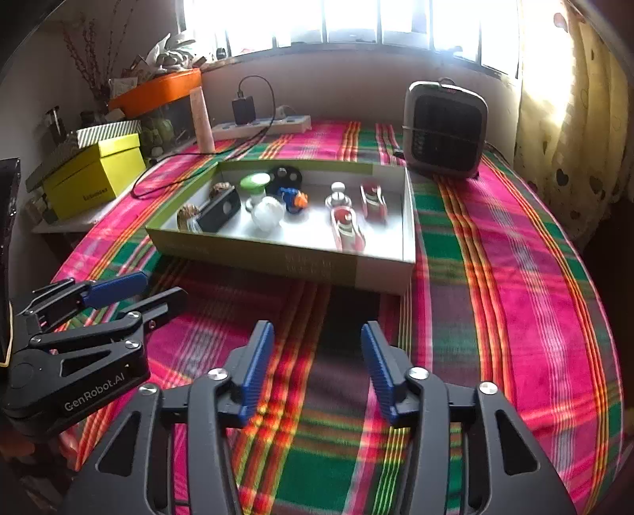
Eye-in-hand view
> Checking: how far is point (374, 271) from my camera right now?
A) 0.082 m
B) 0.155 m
B
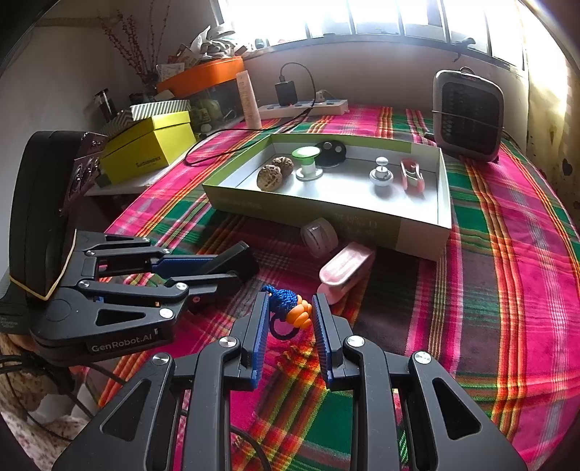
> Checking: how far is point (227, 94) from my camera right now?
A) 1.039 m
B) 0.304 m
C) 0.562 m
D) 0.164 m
C
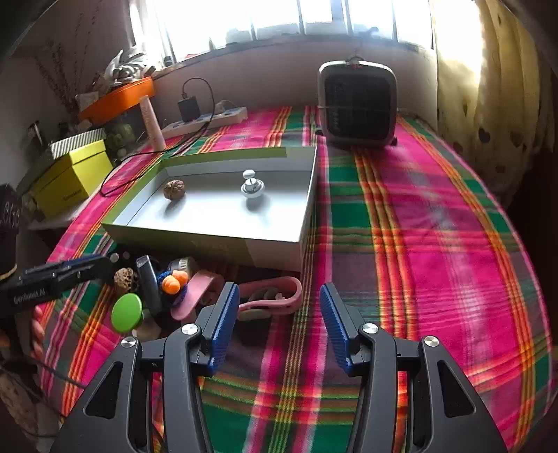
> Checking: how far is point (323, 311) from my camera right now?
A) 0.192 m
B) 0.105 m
B
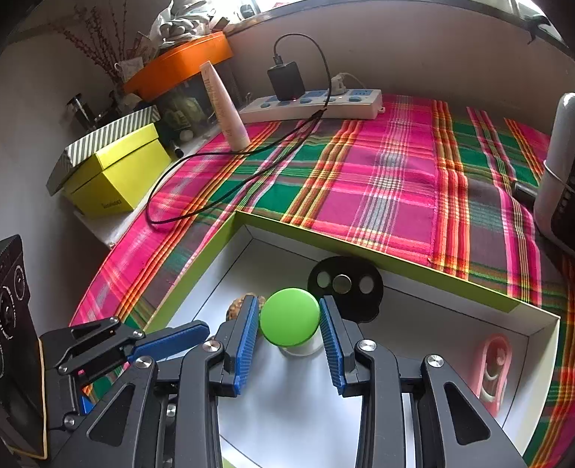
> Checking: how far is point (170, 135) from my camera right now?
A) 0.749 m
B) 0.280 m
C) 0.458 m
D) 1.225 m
C
